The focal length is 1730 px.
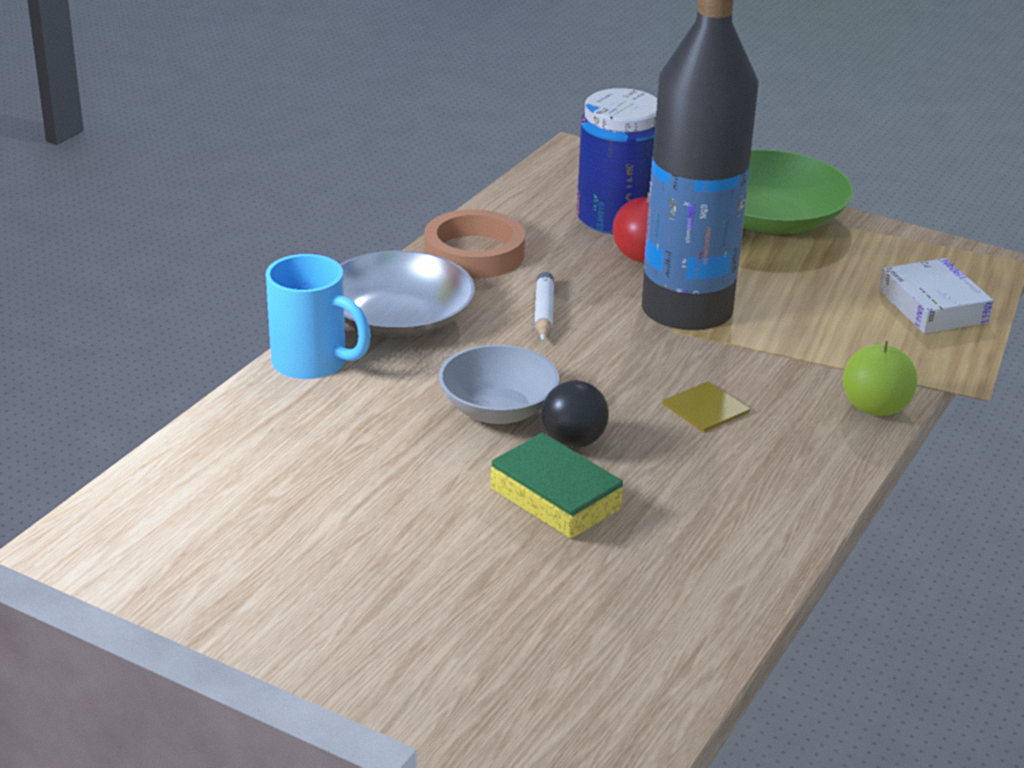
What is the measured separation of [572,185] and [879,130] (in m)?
2.045

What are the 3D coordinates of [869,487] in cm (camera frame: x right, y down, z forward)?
(29.3, 8.5, 142.0)

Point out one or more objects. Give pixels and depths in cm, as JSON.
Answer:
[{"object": "jar", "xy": [614, 154], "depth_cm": 172.2}, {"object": "ball", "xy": [575, 414], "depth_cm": 142.0}]

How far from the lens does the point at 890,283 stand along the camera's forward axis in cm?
166.7

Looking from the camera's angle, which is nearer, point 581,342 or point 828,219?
point 581,342

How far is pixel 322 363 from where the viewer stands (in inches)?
60.23

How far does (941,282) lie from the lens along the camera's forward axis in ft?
5.431

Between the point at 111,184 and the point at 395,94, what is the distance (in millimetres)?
715

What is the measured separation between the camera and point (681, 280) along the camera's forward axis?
159.2 centimetres

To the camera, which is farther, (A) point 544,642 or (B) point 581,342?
(B) point 581,342

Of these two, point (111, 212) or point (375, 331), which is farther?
point (111, 212)

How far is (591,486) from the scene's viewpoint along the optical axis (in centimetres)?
136.3

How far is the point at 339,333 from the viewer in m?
1.531

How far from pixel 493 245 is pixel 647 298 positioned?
0.649 feet

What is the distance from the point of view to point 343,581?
4.273 ft

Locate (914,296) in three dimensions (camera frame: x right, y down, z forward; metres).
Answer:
(0.379, -0.082, 1.632)

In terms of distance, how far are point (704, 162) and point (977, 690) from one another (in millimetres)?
1059

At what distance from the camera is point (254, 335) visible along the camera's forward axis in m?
2.976
